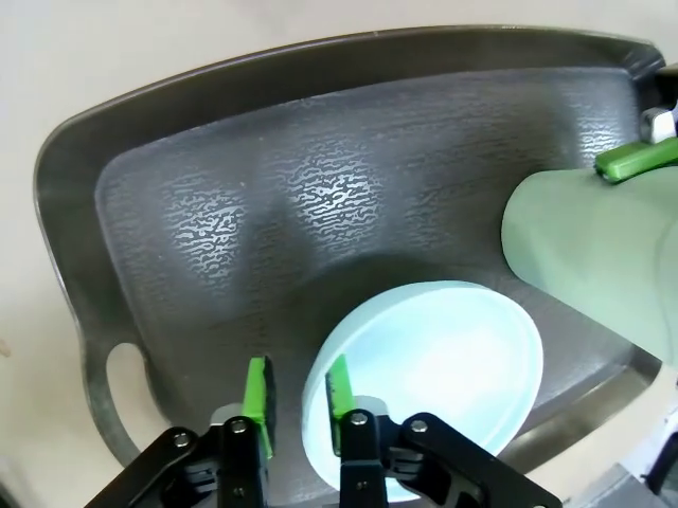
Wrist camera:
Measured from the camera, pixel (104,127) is 5.2 inches away.
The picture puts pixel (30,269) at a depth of 6.2 inches.
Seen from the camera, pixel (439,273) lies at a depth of 7.7 inches.
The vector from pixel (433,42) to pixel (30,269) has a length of 8.8 inches.
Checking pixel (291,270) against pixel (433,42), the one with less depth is pixel (433,42).
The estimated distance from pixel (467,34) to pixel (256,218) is 5.0 inches.
